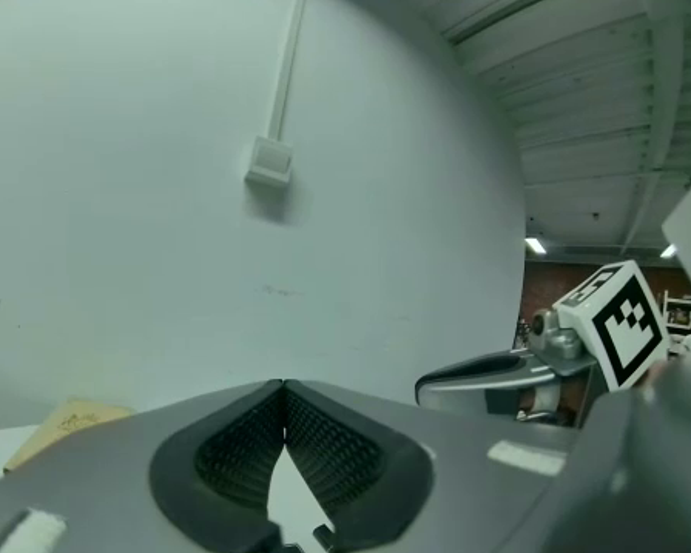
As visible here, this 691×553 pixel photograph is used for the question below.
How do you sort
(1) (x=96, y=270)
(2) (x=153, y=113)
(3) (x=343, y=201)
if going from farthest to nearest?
(3) (x=343, y=201), (2) (x=153, y=113), (1) (x=96, y=270)

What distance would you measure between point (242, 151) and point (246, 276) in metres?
0.267

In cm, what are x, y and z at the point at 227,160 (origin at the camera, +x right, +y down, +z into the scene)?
(-22.9, -23.9, 39.7)

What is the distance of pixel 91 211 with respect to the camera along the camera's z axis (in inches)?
9.79

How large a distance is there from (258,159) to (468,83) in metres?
1.460

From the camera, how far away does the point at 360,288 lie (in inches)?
24.92

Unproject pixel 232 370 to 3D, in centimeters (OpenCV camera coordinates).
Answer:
(-23.3, 20.6, 43.6)

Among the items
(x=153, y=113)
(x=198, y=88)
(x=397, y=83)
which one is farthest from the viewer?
(x=397, y=83)

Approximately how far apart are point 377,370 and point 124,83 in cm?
97.9

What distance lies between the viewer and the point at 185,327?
0.374 metres

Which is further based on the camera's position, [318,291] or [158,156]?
[318,291]

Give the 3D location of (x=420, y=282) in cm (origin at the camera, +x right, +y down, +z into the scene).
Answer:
(25.4, 2.1, 80.0)

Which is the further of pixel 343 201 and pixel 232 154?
pixel 343 201

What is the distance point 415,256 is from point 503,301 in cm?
101.2

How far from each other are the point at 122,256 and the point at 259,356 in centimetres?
35.0

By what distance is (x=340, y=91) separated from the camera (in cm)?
55.6

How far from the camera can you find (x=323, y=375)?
0.582 metres

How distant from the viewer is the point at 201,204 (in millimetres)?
375

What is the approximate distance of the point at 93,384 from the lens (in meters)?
0.258

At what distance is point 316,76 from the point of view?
508mm

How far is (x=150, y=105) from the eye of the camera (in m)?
0.286

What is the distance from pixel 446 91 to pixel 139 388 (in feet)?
5.079

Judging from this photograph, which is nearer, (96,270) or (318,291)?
(96,270)
